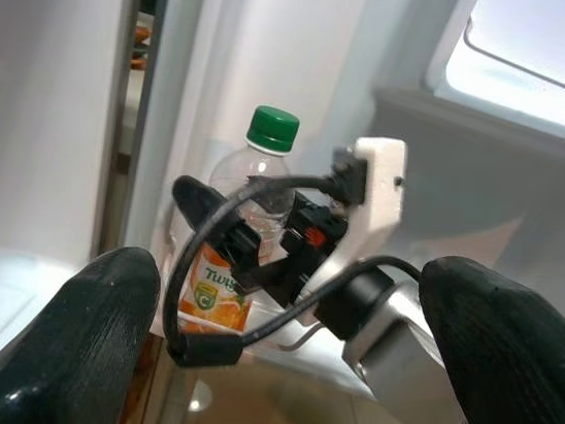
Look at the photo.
Question: What's the distance from my viewpoint to the green cap?
[1] 8.2cm [2] 4.7cm [3] 14.4cm [4] 25.3cm
Answer: 4

Question: Jaw opening for the green cap?
[1] 26.0cm [2] 2.8cm [3] 5.9cm [4] 12.3cm
Answer: 2

